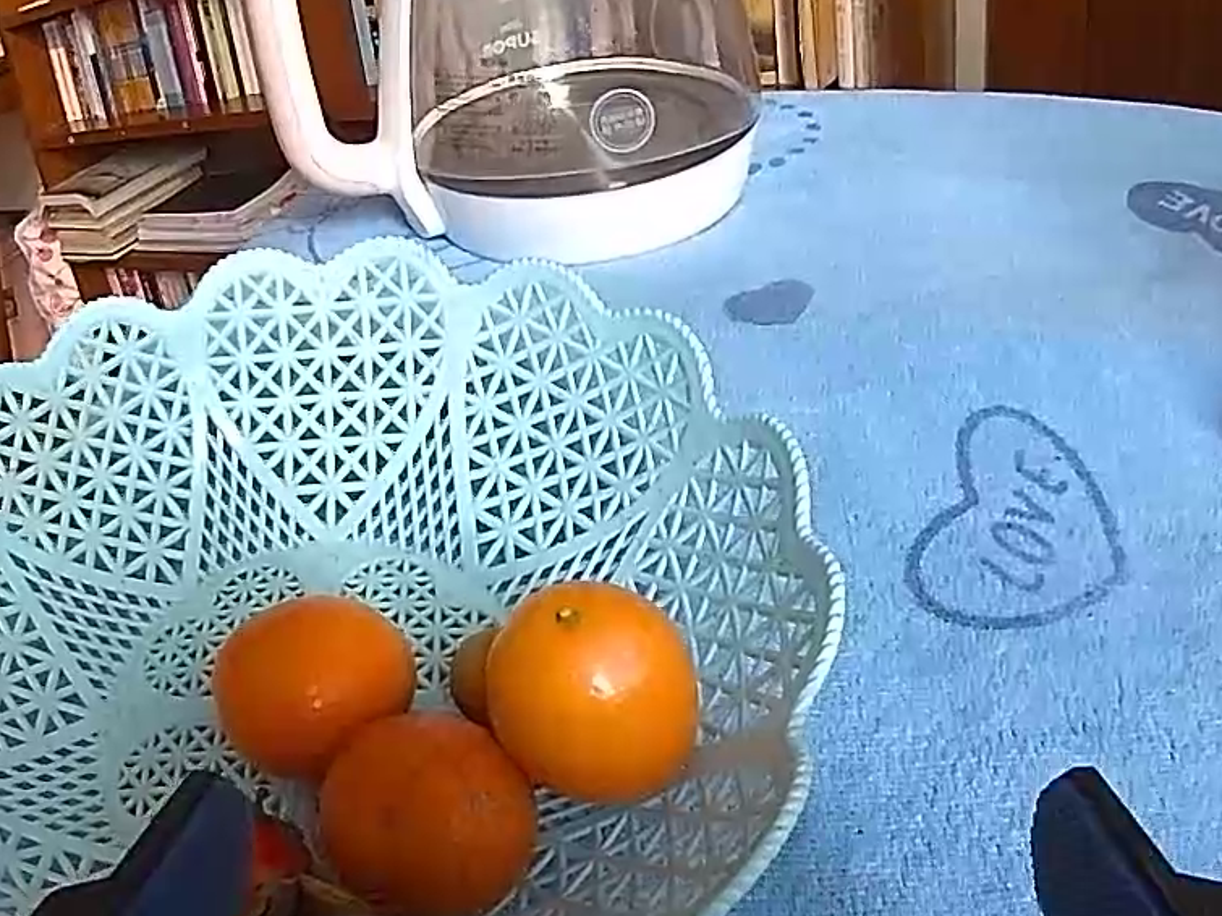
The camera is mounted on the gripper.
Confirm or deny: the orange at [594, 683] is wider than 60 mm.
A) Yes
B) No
B) No
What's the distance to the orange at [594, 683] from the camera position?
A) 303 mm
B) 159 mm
B) 159 mm
